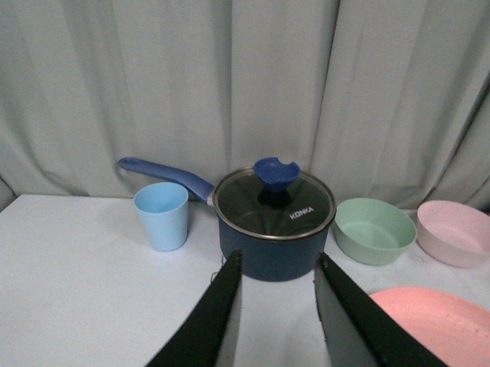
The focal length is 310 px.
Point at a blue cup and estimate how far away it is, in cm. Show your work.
Pixel: (161, 202)
Opposite edges: (161, 183), (161, 251)
Size in the image = 251 − 183 = 68 px
Physical size ≈ 10.3 cm
Depth = focal length × physical size / size in the image = 310 × 10.3 / 68 = 47.0 cm
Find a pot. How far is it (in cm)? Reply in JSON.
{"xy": [278, 199], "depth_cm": 41.6}
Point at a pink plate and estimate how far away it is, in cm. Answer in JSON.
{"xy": [449, 325], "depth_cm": 35.8}
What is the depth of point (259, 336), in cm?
35.4
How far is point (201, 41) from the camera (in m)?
0.385
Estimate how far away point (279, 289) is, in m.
0.412
